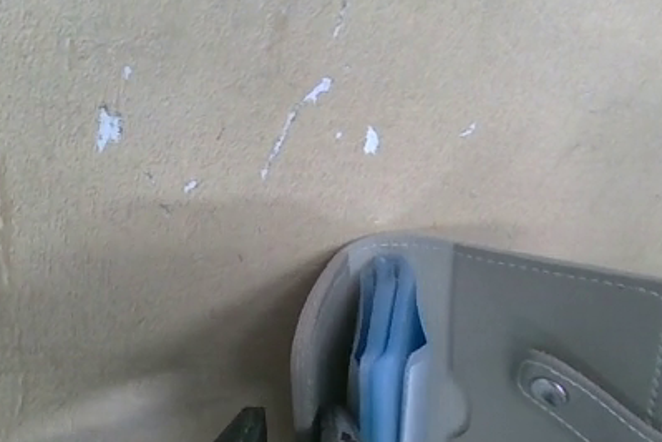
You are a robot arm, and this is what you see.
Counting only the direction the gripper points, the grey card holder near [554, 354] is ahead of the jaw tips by 2.2 cm.
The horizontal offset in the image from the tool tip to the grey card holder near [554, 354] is 6.7 cm to the right.
